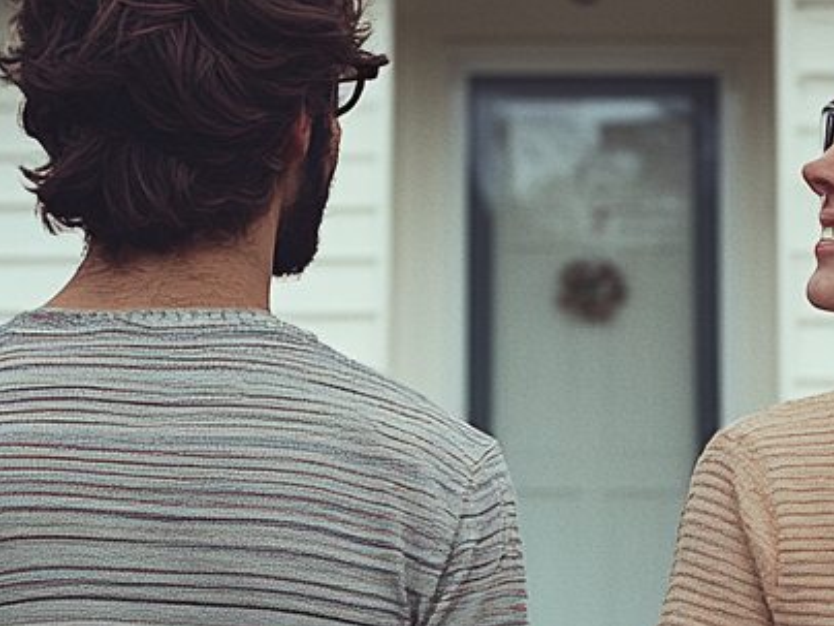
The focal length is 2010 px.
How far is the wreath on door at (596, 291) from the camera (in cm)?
738.7
